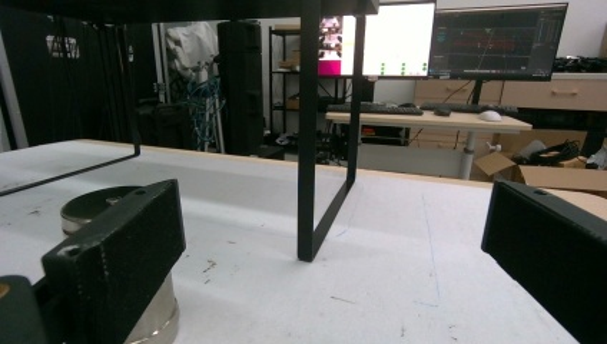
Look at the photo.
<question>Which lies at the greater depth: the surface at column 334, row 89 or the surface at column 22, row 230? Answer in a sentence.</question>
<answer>In this photo, of the surface at column 334, row 89 and the surface at column 22, row 230, the more distant one is the surface at column 334, row 89.</answer>
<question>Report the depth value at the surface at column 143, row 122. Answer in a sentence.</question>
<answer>The distance between the lens and the surface at column 143, row 122 is 1.86 m.</answer>
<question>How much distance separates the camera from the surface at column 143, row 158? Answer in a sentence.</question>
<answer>In this image, the depth of the surface at column 143, row 158 is roughly 0.50 m.</answer>
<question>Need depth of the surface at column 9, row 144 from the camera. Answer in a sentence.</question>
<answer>The camera is separated from the surface at column 9, row 144 by 1.56 m.</answer>
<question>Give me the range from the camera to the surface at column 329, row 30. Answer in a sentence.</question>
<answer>In this image, the depth of the surface at column 329, row 30 is roughly 1.63 m.</answer>
